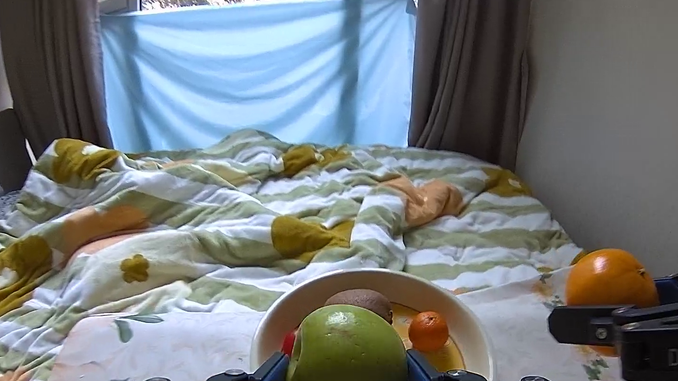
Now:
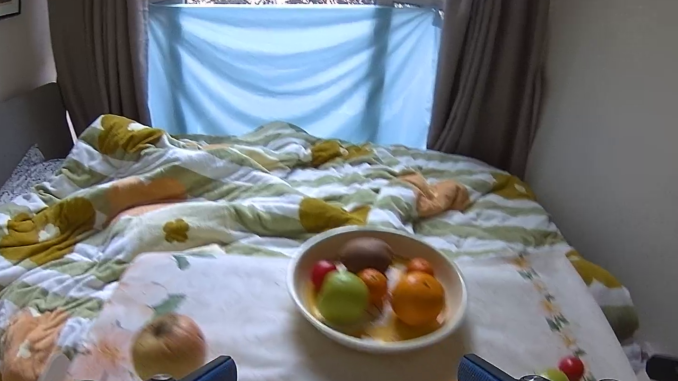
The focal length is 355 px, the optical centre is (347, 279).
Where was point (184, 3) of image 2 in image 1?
[139, 11]
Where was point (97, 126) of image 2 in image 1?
[50, 153]
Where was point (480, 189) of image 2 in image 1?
[473, 188]
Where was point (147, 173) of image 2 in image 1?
[103, 202]
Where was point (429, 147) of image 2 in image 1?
[411, 144]
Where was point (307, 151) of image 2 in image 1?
[279, 159]
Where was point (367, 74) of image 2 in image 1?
[339, 70]
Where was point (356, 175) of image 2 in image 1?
[334, 183]
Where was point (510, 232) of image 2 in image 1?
[512, 237]
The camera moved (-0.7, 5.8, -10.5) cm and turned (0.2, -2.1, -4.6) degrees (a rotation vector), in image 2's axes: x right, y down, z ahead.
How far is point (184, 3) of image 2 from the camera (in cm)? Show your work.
Match in image 1: (139, 11)
Lens distortion: too large to triangulate
Depth by eye ≈ 103.5 cm
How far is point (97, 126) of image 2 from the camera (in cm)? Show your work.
Match in image 1: (50, 153)
Lens distortion: too large to triangulate
Depth by eye ≈ 85.6 cm
